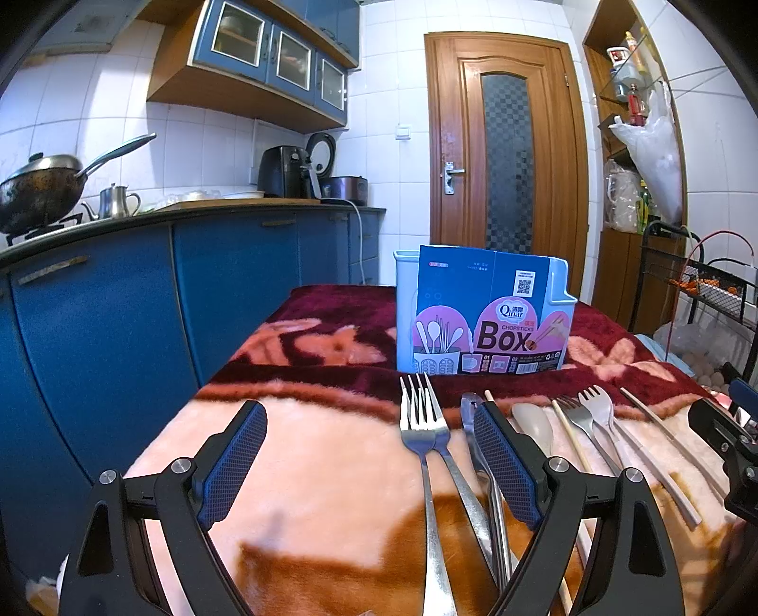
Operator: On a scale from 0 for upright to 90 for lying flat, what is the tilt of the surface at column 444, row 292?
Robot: 3°
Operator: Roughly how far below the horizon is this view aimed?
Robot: 18°
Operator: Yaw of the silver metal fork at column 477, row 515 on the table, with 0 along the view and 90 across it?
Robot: 9°
